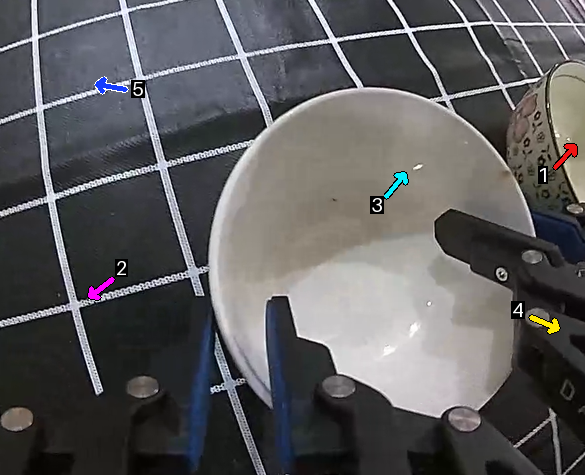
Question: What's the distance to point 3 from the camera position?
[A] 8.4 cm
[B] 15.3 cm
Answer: B

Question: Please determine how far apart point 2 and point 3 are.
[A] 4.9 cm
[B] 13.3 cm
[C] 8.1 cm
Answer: B

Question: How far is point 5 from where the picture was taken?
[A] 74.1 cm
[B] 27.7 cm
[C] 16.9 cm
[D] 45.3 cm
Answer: C

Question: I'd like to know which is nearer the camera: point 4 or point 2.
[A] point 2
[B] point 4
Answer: B

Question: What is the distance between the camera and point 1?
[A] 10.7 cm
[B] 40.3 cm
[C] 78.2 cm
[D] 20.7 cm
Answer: D

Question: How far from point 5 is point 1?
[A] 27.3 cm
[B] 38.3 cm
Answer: A

